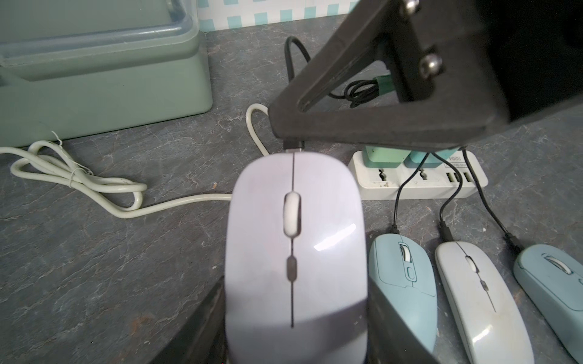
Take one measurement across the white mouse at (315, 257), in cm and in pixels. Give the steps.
True size ≈ 5.5 cm
Endpoints: (225, 257), (366, 257)
Size in pixels = 366 - 225 = 141 px
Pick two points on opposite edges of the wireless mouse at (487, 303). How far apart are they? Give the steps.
True size ≈ 5.7 cm
Endpoints: (453, 315), (511, 295)
Size in pixels = sqrt((511 - 453)^2 + (315 - 295)^2) = 61 px
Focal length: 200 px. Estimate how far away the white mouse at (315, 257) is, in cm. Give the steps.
Distance = focal length * true size / size in pixels = 200 * 5.5 / 141 = 7.8 cm
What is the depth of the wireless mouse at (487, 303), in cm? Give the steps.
Distance = focal length * true size / size in pixels = 200 * 5.7 / 61 = 18.7 cm
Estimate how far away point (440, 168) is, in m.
0.245
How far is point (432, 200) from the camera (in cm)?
25.8
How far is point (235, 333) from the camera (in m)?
0.075
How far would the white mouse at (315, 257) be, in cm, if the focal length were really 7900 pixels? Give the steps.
Distance = focal length * true size / size in pixels = 7900 * 5.5 / 141 = 308.2 cm
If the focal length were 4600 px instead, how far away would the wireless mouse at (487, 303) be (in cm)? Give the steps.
Distance = focal length * true size / size in pixels = 4600 * 5.7 / 61 = 429.8 cm
